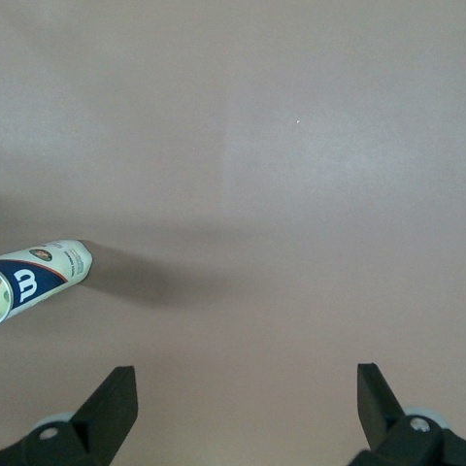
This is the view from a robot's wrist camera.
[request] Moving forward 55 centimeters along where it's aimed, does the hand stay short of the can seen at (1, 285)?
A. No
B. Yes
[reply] A.
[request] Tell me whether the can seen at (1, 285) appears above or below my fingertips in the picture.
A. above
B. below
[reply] A.
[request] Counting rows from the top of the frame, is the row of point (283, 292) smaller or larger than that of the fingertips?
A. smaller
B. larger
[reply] A.
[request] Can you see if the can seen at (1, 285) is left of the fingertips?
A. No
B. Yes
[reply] B.
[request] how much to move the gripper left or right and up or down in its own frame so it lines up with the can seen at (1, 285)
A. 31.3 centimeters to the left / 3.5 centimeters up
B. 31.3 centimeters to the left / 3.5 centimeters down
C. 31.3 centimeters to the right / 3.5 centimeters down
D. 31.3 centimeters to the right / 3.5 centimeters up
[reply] B.
